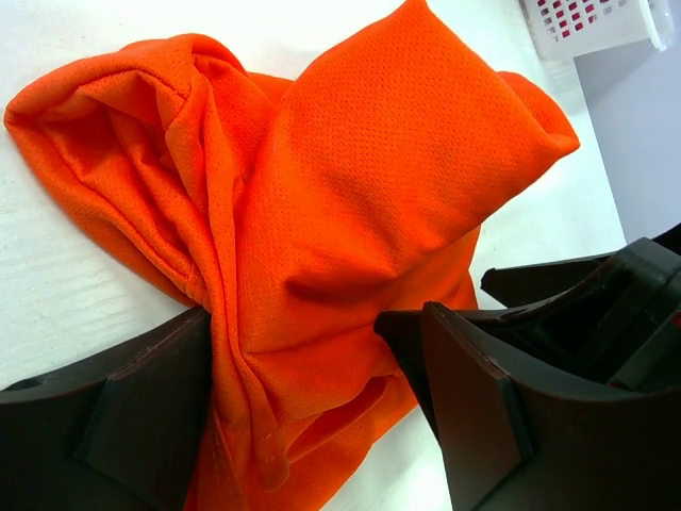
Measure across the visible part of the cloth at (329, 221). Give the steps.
True span ≈ 13.5 cm
Endpoints: (173, 295), (561, 112)
Span in pixels = √((561 - 173)² + (295 - 112)²) = 429 px
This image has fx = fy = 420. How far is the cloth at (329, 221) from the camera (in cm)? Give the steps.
Distance = focal length · true span / span in pixels = 420 · 13.5 / 429 = 13.2 cm
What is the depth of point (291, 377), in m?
0.14
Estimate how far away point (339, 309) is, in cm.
15.3
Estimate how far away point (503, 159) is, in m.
0.12
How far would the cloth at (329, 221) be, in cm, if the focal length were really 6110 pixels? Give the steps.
Distance = focal length · true span / span in pixels = 6110 · 13.5 / 429 = 192.3 cm
